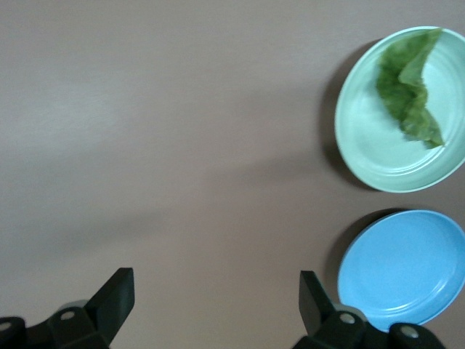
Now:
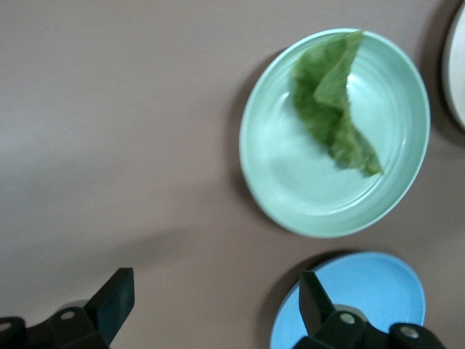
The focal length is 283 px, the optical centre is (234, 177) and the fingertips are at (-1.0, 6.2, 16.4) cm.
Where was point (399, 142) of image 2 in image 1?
[459, 122]
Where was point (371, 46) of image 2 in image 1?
[447, 40]
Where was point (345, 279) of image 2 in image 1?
[401, 230]
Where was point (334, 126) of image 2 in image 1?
[407, 104]
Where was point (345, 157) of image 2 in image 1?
[414, 129]
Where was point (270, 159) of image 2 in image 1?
[353, 129]
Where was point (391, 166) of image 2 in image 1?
[451, 140]
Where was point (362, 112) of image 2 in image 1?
[431, 95]
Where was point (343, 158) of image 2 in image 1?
[412, 131]
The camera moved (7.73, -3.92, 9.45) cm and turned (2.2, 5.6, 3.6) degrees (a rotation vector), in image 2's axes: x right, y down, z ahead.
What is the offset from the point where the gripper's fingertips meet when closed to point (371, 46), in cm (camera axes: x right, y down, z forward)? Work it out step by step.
In image 1: (447, 40)
Lens distortion: small
With the camera's turn undone = (447, 40) rotated by (-2.2, -5.6, -3.6) degrees = (396, 50)
Parallax in x = 396 − 371 = 25 px
Pixels from centre = 396 − 234 = 162 px
Depth = (focal length × move right − pixels from centre × move ahead) ÷ parallax = (283 × 7.73 − 162 × 9.45) ÷ 25 = (2187.59 − 1530.9) ÷ 25 = 656.69 ÷ 25 = 26.3 cm
Right of the camera ≈ 12.9 cm
Down from the camera ≈ -12.4 cm
From the fingertips = (right, down, depth) − fingertips = (12.9, -12.4, 26.3) − (-1.0, 6.2, 16.4) = (13.9, -18.6, 9.9) cm
Would the fingertips close on that exact spot? no
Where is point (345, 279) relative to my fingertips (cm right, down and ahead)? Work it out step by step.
In image 1: (401, 230)
Lens distortion: small
With the camera's turn undone = (401, 230) rotated by (-2.2, -5.6, -3.6) degrees = (370, 229)
Parallax in y = 229 − 279 = -50 px
Pixels from centre = 229 − 177 = 52 px
Depth = (focal length × move down − pixels from centre × move ahead) ÷ parallax = (283 × (-3.92) − 52 × 9.45) ÷ (-50) = (-1109.36 − 491.4) ÷ (-50) = -1600.76 ÷ (-50) = 32.0 cm
Right of the camera = (x − centre x) × depth ÷ focal length = (345 − 234) × 32.0 ÷ 283 = 12.6 cm
Down from the camera = (y − centre y) × depth ÷ focal length = (279 − 177) × 32.0 ÷ 283 = 11.5 cm
From the fingertips = (right, down, depth) − fingertips = (12.6, 11.5, 32.0) − (-1.0, 6.2, 16.4) = (13.6, 5.3, 15.6) cm
Would the fingertips close on that exact spot? no
